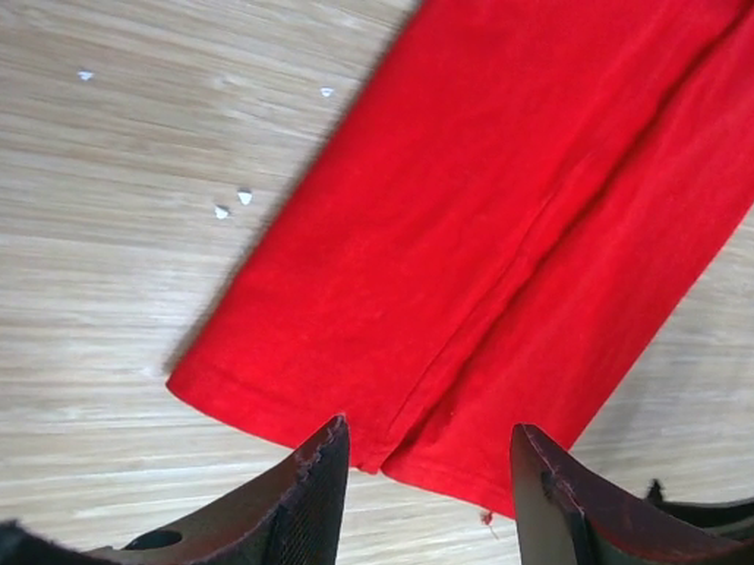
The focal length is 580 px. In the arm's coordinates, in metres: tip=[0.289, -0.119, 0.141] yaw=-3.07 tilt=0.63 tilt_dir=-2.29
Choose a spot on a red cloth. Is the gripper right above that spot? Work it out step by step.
Red cloth: pixel (543, 161)
Spot straight below the gripper: (301, 284)
Offset right in the image ≈ 0.123 m
Offset up in the image ≈ 0.044 m
Image right, in the arm's axes = (cos(yaw), sin(yaw)) = (cos(-3.07), sin(-3.07)) = (-0.997, -0.072)
Image up, in the arm's axes = (-sin(yaw), cos(yaw)) = (0.072, -0.997)
Move = offset right × image right + offset up × image up = 0.123 × (-0.997, -0.072) + 0.044 × (0.072, -0.997) = (-0.119, -0.053) m
Goal = tip + move = (0.289, -0.119) + (-0.119, -0.053) = (0.170, -0.172) m
Length of the move = √((-0.119)² + (-0.053)²) = 0.130 m
Lined up (within 0.02 m)? 0.130 ≥ 0.02, so no
